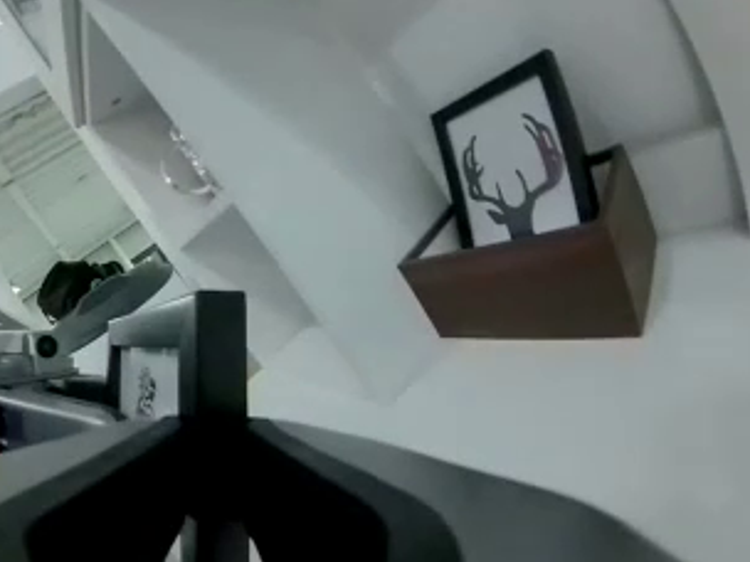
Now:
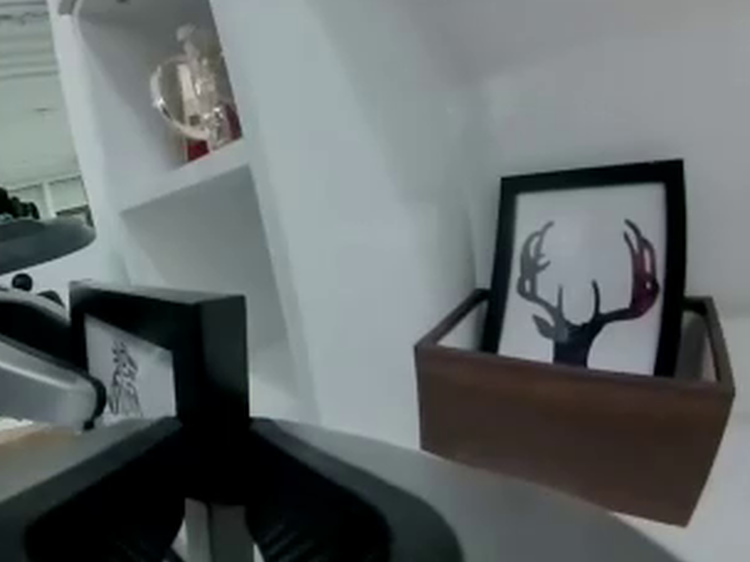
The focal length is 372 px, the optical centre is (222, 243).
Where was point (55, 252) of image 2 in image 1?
[143, 297]
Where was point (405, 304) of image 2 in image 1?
[380, 243]
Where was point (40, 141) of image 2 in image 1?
[92, 204]
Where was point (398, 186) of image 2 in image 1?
[341, 165]
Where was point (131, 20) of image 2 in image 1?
[129, 111]
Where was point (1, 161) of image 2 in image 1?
[65, 235]
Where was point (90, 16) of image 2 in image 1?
[99, 122]
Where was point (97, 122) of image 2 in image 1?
[137, 193]
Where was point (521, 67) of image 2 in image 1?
[409, 27]
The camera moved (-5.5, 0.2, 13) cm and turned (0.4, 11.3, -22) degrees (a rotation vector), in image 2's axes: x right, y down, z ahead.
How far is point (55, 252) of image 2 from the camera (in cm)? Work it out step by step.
Same point in image 1: (143, 297)
Lens distortion: too large to triangulate
Depth by eye ≈ 93.4 cm
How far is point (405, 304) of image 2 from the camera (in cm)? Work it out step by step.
Same point in image 1: (380, 243)
Lens distortion: too large to triangulate
Depth by eye ≈ 24.7 cm
